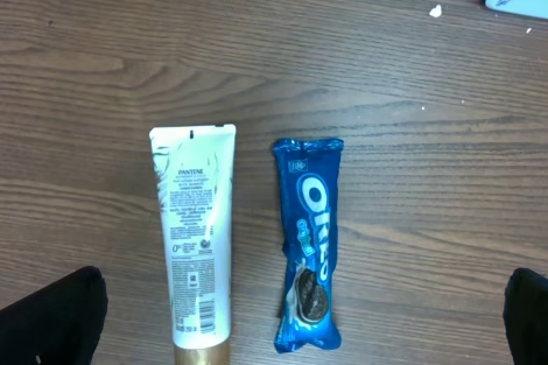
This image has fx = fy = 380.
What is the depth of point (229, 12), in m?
0.344
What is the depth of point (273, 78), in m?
0.348
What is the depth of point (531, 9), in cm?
33.2
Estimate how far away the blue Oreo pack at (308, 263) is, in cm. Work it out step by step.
Real span ≈ 17.5 cm
Endpoints: (308, 141), (308, 342)
Span in pixels = 342 − 141 = 201 px
Distance = focal length × real span / span in pixels = 380 × 17.5 / 201 = 33.1 cm
